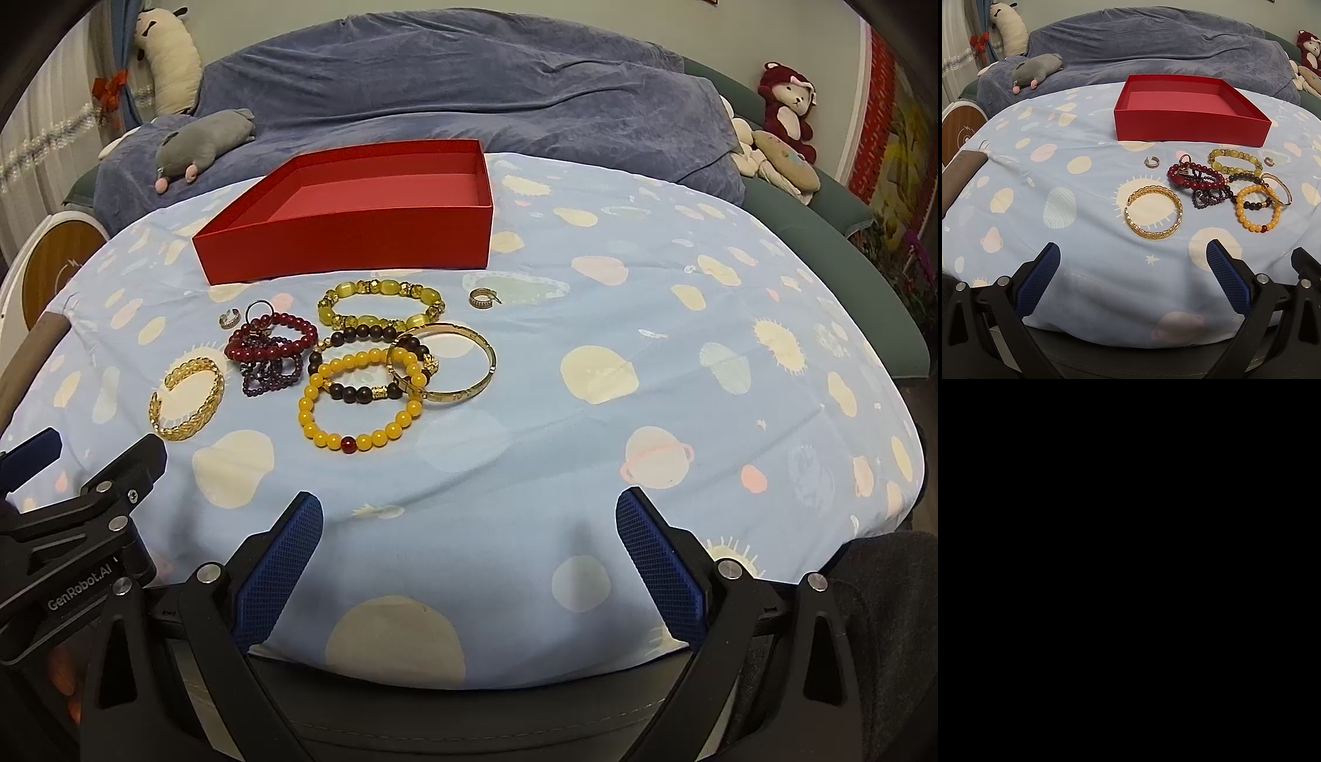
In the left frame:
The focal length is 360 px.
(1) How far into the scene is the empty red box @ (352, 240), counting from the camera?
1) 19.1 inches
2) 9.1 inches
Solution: 2)
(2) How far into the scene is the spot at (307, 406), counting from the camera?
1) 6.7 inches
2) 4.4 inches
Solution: 1)
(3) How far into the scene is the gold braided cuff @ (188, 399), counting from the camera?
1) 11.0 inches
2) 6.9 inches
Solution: 2)
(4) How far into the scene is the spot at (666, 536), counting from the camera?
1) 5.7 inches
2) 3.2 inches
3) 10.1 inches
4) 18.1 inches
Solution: 2)
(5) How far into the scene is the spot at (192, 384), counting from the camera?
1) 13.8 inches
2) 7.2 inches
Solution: 2)
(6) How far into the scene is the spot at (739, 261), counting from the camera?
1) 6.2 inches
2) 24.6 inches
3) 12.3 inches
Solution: 3)
